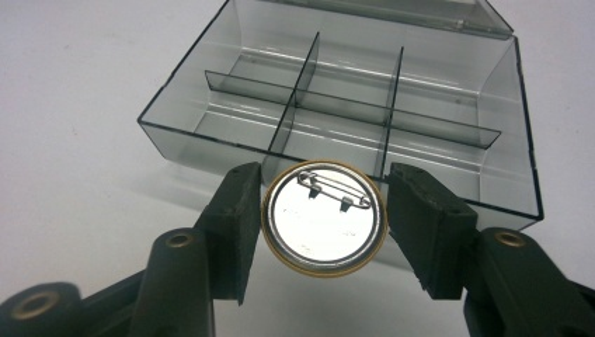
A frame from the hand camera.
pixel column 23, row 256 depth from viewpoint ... 157 mm
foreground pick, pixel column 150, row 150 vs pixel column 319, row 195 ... Pixel column 319, row 195
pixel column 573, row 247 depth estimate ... 158 mm
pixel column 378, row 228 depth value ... 90 mm
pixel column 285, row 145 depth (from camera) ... 190 mm
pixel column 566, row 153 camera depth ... 188 mm
